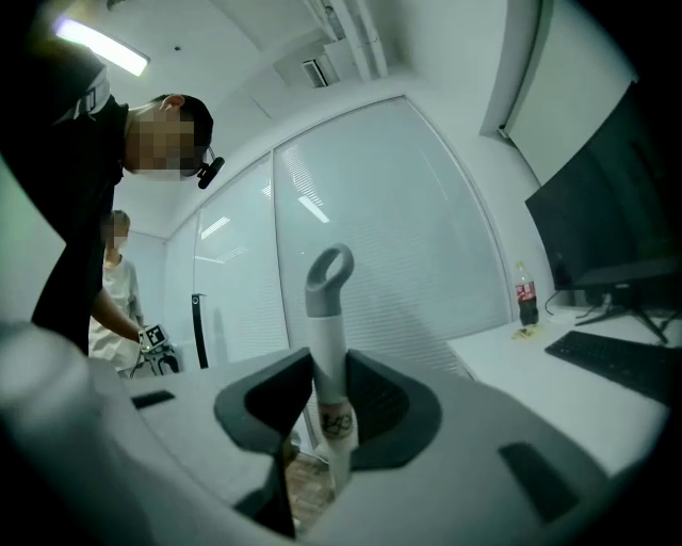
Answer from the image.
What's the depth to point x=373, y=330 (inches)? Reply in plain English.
In this image, the depth of point x=373, y=330 is roughly 27.8 inches.

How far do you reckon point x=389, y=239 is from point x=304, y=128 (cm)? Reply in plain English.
distance from point x=389, y=239 to point x=304, y=128 is roughly 114.7 centimeters

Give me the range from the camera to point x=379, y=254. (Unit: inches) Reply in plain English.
The distance between the lens and point x=379, y=254 is 29.0 inches.

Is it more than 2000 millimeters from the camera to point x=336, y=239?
no

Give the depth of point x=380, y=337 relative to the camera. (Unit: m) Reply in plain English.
Along the camera's viewing axis, point x=380, y=337 is 0.691 meters out.

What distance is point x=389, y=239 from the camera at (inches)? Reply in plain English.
Seen from the camera, point x=389, y=239 lies at a depth of 28.6 inches.

